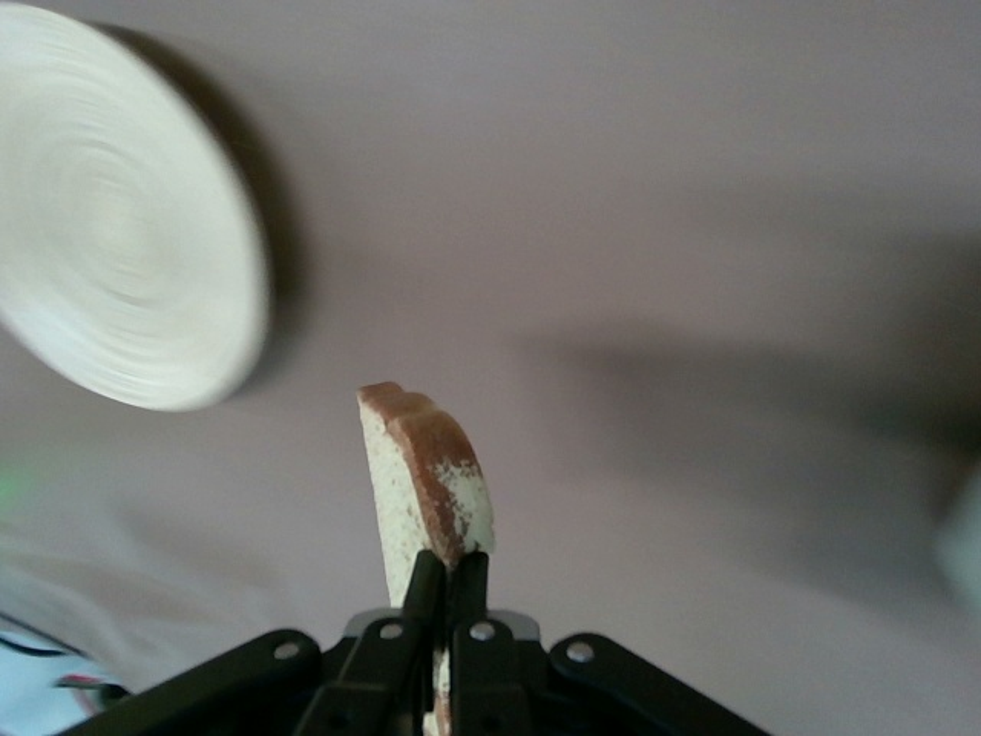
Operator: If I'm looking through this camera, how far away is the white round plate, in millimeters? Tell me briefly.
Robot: Close to 475 mm.
